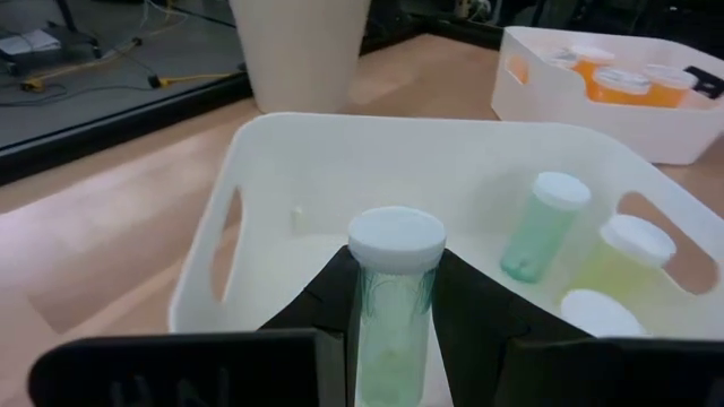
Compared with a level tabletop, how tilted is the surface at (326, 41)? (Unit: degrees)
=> 81
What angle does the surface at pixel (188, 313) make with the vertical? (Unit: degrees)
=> 7
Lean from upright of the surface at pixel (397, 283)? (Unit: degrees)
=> 14
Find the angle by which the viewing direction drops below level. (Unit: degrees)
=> 39
